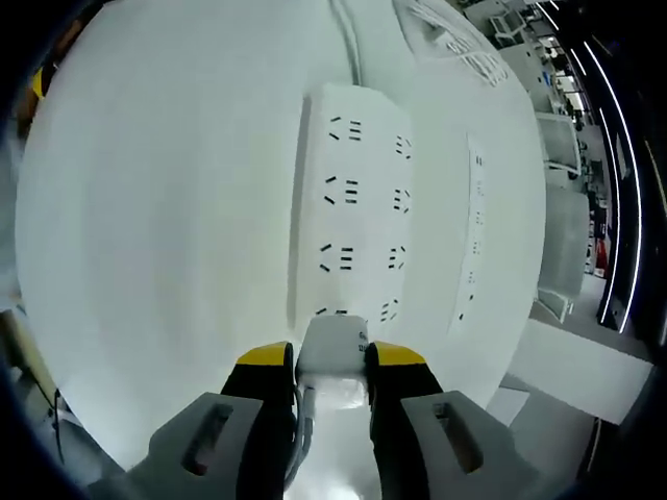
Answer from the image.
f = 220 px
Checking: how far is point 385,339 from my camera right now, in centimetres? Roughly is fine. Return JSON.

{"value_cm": 22}

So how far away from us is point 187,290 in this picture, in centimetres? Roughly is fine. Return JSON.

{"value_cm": 14}

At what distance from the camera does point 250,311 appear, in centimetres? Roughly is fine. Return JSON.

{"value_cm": 16}

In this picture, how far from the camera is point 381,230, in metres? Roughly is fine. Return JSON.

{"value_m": 0.15}

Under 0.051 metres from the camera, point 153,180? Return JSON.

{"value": false}

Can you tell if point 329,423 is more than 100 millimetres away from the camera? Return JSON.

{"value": true}

